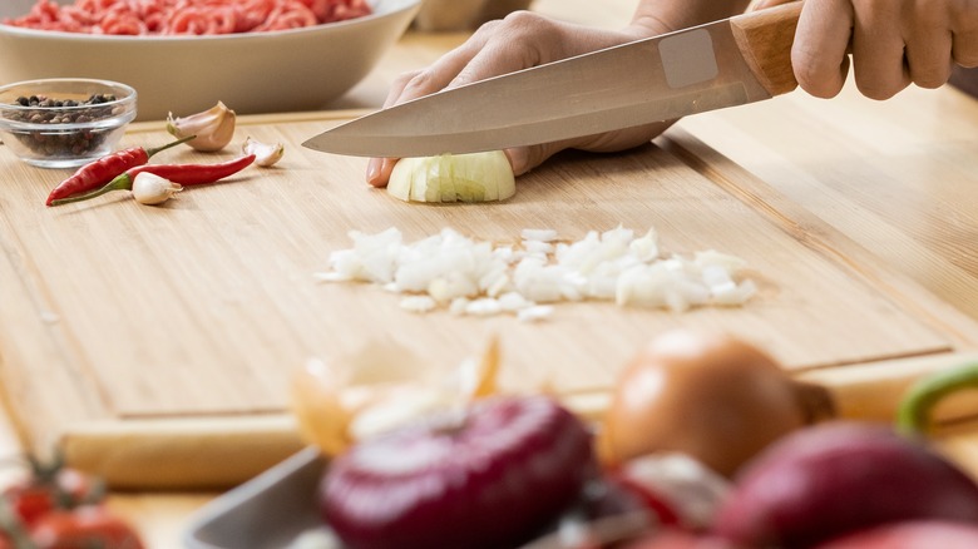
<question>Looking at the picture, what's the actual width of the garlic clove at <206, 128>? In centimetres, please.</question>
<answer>It measures about 2.2 centimeters.</answer>
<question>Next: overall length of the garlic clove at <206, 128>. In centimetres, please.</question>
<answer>around 3.8 centimeters</answer>
